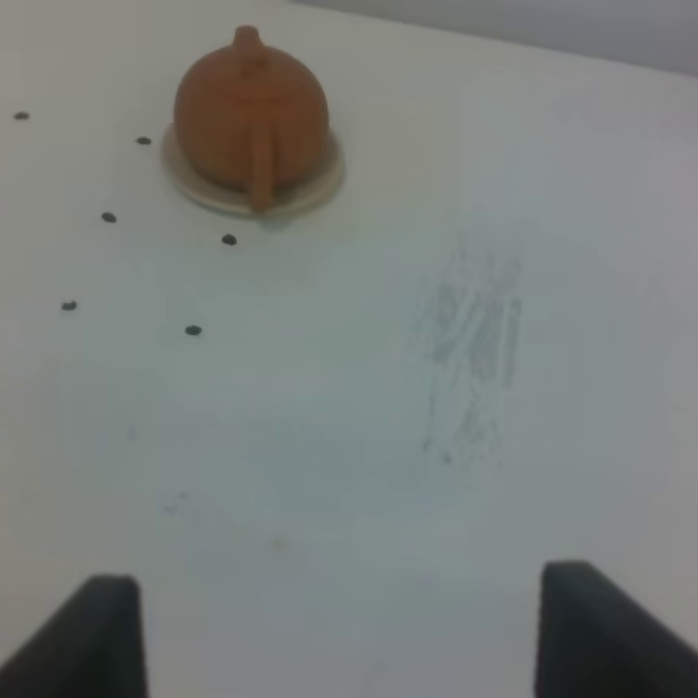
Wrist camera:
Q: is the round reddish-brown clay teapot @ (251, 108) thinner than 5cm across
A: No
